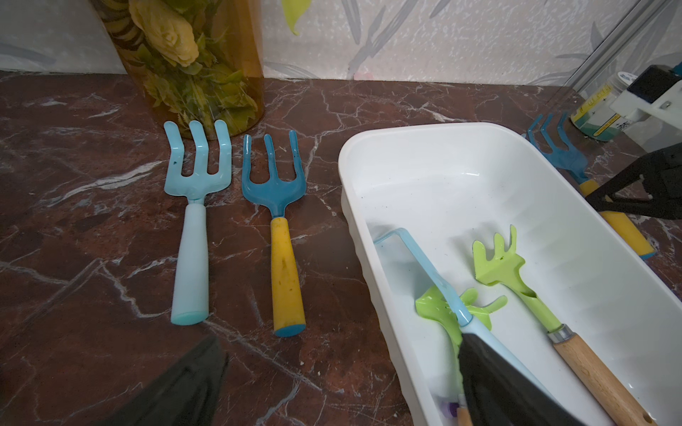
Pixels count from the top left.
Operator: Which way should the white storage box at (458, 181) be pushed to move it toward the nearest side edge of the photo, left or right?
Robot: Right.
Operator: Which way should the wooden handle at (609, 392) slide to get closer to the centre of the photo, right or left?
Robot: Left.
